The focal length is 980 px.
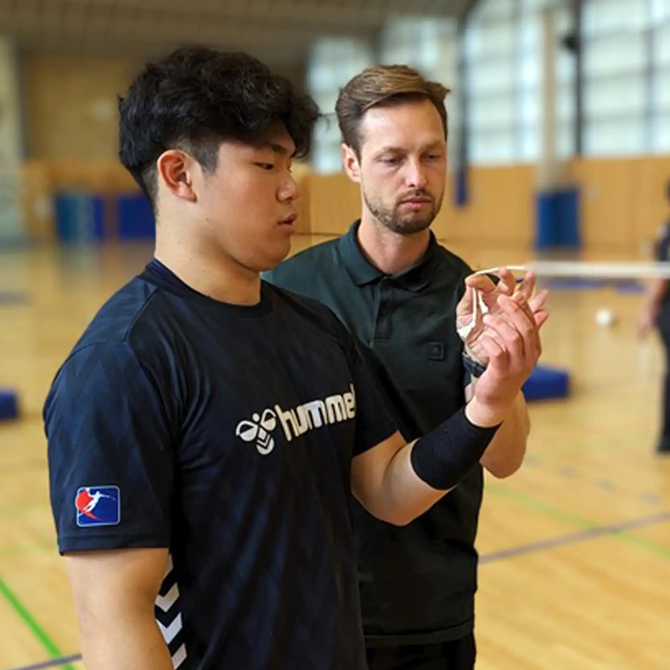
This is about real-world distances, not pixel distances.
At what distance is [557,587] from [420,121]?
8.54 ft

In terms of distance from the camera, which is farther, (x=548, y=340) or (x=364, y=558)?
(x=548, y=340)

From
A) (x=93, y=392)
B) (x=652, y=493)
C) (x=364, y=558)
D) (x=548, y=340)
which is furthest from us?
(x=548, y=340)

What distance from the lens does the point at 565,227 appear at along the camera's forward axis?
22178 millimetres

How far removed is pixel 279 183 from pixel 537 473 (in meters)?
4.52

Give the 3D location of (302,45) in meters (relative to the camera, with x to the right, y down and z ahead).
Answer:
(-0.96, -8.52, 29.00)

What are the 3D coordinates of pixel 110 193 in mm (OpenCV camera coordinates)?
(-6564, -4145, 28713)

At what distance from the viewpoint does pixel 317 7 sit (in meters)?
22.8

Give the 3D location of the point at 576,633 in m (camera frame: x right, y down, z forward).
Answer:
(0.89, 1.10, 3.61)

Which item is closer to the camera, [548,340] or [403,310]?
[403,310]

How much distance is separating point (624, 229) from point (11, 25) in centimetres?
1619

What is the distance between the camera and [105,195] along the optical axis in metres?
28.5

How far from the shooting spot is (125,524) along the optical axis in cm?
122

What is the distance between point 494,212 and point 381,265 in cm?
2137

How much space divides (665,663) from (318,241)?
2031 mm

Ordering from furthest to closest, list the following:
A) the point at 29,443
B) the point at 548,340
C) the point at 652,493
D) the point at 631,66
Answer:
the point at 631,66, the point at 548,340, the point at 29,443, the point at 652,493

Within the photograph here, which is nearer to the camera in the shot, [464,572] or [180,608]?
[180,608]

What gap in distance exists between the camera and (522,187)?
73.5ft

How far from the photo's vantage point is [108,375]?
124 cm

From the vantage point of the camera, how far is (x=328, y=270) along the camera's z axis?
7.14 feet

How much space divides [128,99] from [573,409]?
6147 mm

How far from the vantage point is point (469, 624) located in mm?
2120

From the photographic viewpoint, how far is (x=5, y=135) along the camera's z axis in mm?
27378
